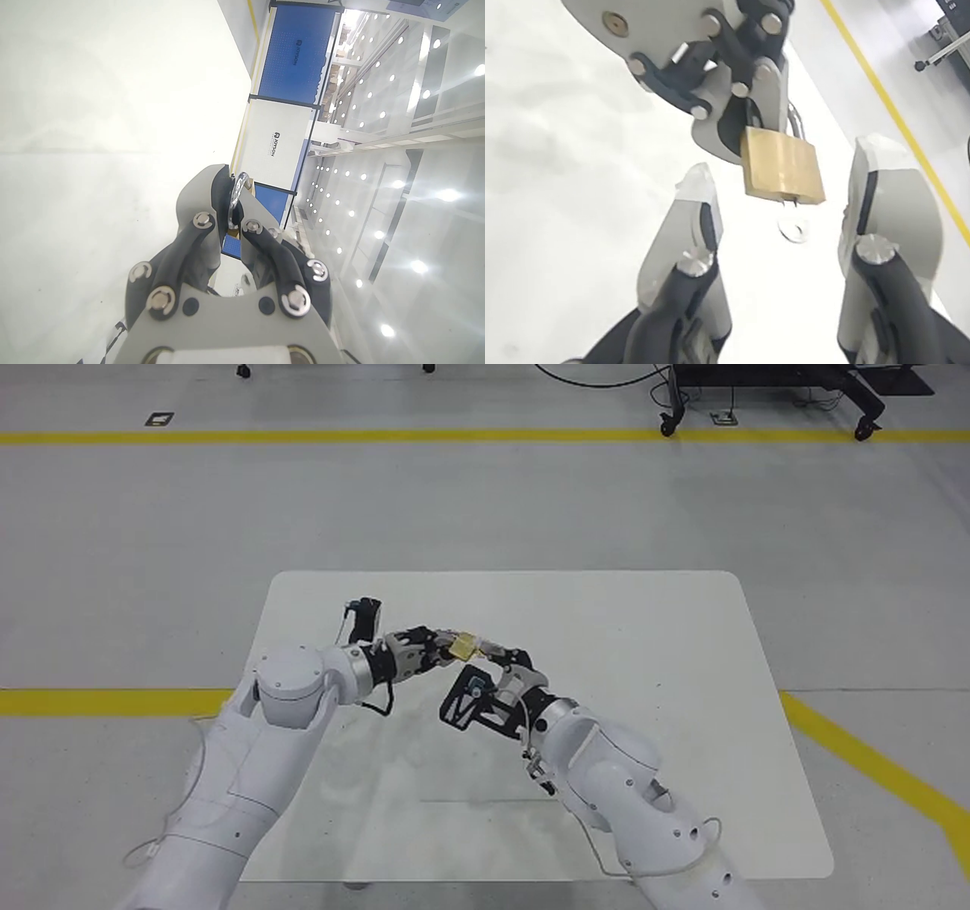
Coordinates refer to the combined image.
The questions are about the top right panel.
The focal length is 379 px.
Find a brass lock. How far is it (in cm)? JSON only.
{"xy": [777, 164], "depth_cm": 16.4}
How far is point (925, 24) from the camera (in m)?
2.91
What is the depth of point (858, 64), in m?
1.99
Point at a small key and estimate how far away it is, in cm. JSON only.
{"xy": [795, 230], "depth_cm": 38.2}
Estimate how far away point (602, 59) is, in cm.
33.4
